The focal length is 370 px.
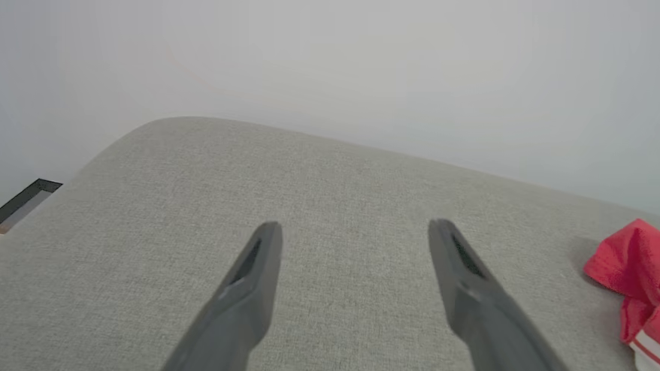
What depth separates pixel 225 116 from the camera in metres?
0.616

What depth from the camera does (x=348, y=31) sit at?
51.7cm

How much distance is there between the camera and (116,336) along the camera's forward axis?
0.231 m

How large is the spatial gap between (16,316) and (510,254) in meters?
0.361

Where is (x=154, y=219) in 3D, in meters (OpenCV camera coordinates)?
(-0.142, 0.028, 0.310)

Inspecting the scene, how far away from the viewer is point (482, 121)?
57.6 cm

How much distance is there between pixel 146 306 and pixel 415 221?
0.220 m

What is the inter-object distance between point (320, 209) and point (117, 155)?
0.717 ft

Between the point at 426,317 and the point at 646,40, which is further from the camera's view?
the point at 646,40

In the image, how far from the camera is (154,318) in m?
0.242

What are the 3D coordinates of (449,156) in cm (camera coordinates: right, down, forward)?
(20.5, -5.0, 61.6)

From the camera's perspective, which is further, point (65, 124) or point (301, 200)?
point (65, 124)

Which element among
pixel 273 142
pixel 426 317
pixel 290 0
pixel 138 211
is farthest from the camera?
pixel 290 0

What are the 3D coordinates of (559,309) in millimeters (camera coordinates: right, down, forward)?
(177, 96, 272)

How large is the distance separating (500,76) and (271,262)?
54.8 centimetres

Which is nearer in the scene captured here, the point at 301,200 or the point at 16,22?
the point at 301,200

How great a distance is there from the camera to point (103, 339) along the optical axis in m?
0.230

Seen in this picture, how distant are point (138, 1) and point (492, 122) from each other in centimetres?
55.6

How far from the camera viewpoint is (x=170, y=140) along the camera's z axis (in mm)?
415

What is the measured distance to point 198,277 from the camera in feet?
0.878

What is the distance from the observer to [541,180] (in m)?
0.630

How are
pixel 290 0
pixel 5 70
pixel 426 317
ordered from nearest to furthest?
pixel 426 317, pixel 290 0, pixel 5 70

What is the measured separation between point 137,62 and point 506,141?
600 mm
